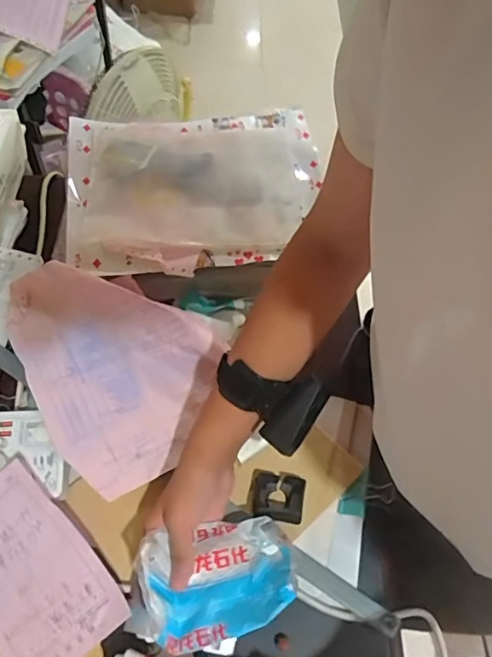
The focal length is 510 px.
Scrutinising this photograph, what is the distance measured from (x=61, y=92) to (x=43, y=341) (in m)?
1.157

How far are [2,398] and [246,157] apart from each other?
16.06 inches

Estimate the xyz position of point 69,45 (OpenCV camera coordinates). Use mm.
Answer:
(-300, -480, 857)

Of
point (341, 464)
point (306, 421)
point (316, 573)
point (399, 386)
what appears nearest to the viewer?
point (399, 386)

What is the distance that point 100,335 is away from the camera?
557 mm

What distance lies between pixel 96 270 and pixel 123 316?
2.45 inches

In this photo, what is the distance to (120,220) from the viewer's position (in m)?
0.585

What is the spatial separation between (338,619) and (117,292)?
0.392 meters

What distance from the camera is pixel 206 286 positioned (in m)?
0.613

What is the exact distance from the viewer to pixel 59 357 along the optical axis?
1.740 ft

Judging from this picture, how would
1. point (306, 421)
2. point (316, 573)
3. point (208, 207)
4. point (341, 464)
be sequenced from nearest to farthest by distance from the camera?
1. point (306, 421)
2. point (316, 573)
3. point (341, 464)
4. point (208, 207)

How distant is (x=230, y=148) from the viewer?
649 mm

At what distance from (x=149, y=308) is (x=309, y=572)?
0.308 metres

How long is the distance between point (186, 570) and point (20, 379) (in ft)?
0.876

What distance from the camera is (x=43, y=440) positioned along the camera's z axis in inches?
19.49

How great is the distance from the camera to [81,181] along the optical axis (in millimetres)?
614

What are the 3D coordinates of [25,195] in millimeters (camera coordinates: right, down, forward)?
(-288, -173, 658)

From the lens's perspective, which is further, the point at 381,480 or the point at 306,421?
the point at 381,480

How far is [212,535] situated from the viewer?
0.474 meters

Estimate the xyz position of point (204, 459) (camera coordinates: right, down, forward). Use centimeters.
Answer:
(-3.8, 11.7, 45.8)

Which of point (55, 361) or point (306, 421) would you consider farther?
point (55, 361)

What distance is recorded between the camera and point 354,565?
0.518 m

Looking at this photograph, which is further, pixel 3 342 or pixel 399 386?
pixel 3 342
